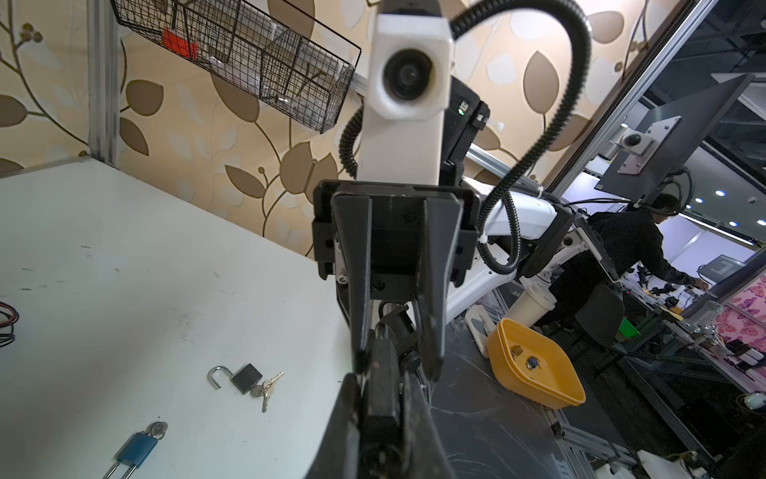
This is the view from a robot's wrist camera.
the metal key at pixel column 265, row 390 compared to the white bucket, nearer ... the metal key
